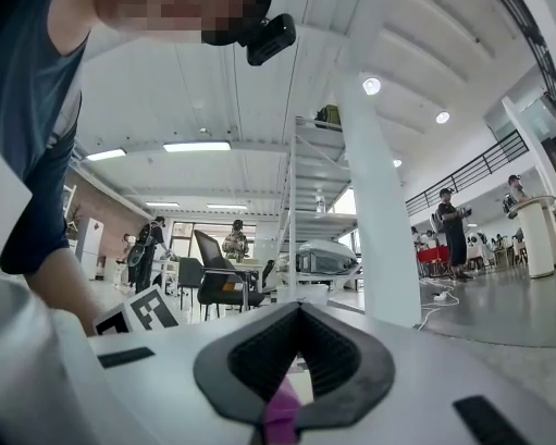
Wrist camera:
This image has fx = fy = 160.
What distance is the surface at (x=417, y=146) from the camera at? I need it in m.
Around 5.182 m.
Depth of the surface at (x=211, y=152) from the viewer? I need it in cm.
Around 318.1 cm.
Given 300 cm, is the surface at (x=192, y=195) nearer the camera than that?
No.
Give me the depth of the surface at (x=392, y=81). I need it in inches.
Around 127.3 in.
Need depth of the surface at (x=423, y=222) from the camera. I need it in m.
Around 5.340 m.
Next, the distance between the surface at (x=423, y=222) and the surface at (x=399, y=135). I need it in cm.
Around 378.2 cm.
